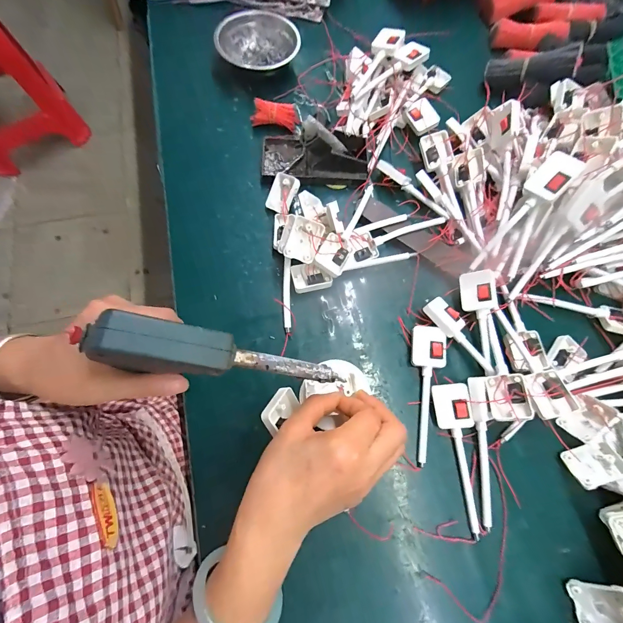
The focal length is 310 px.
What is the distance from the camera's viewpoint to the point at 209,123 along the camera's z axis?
0.483 metres

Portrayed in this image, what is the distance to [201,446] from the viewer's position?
0.345m

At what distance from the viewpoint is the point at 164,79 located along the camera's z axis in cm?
56.9

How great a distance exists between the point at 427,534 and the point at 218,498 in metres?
0.221

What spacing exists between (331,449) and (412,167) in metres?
0.437

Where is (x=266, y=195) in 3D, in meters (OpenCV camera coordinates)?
(-0.063, -0.162, 0.437)

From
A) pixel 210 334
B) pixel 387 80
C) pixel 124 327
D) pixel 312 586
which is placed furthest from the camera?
pixel 387 80

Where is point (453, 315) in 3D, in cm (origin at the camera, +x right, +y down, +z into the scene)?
(17.3, 0.5, 38.1)

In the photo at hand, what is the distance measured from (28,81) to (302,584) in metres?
1.525

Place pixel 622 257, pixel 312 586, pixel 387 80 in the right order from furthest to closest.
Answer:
pixel 387 80 → pixel 622 257 → pixel 312 586

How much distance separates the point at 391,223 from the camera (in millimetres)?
420

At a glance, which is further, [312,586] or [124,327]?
[312,586]

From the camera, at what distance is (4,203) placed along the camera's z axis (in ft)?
4.120

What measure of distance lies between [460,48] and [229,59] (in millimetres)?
384

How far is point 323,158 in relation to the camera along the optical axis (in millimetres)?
422

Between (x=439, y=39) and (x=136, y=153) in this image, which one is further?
(x=136, y=153)

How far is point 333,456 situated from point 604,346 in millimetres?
398

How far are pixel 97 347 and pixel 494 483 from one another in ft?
1.315

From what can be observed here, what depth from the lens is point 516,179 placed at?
38.8 cm

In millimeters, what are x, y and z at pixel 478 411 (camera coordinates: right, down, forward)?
(181, 108, 340)

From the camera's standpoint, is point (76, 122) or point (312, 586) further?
point (76, 122)

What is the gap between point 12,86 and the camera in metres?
1.375

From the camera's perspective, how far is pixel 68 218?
1176mm
